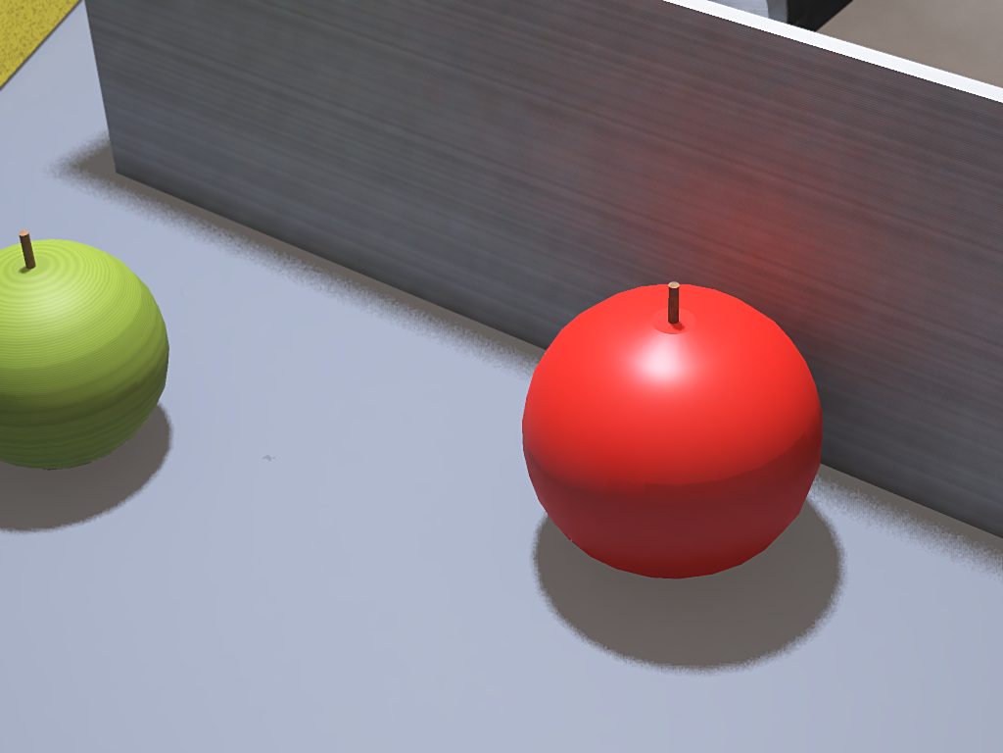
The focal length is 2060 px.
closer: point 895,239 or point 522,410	point 895,239
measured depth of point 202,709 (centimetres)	47.7
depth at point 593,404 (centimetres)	46.9
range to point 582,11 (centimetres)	50.3
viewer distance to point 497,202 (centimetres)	55.8
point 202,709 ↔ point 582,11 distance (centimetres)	19.0
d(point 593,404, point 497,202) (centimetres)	10.6
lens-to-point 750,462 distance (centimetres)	46.5
